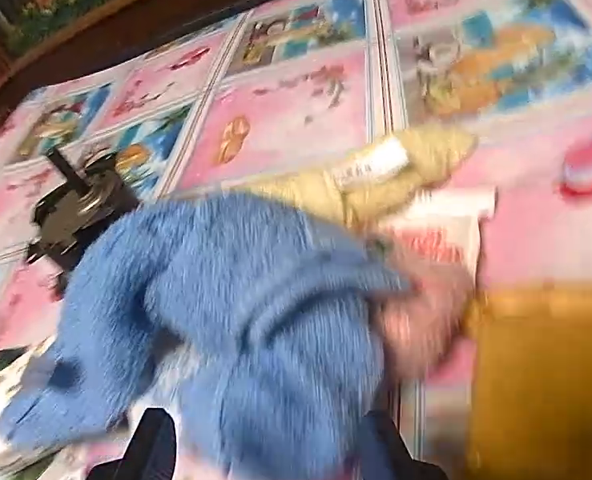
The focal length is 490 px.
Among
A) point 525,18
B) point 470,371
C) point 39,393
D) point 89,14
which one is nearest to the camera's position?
point 470,371

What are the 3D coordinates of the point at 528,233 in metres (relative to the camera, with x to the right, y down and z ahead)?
(0.094, -0.005, 0.185)

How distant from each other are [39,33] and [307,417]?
1517 millimetres

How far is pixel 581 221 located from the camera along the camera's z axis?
175mm

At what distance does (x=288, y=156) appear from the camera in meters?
0.289

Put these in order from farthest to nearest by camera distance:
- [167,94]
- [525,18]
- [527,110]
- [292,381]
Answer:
[167,94]
[525,18]
[527,110]
[292,381]

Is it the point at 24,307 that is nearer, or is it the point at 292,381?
the point at 292,381

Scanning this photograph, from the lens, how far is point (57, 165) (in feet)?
0.712

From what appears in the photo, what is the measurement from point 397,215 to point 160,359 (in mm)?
115

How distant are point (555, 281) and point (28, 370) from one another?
233 millimetres

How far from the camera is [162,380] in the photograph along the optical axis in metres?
0.176

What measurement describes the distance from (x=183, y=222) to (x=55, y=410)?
10.6cm

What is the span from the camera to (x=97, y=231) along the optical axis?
22.0 cm

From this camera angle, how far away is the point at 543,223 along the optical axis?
18.4 cm

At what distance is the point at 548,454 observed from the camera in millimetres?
105

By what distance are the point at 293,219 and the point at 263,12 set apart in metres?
0.423

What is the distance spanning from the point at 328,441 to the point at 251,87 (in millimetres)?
306

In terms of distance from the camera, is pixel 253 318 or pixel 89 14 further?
pixel 89 14

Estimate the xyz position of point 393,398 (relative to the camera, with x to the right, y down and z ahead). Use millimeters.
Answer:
(35, 55, 165)

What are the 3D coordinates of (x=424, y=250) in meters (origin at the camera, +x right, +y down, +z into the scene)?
(0.054, 0.004, 0.201)

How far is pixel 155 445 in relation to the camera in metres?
0.097

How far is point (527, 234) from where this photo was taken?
0.185m
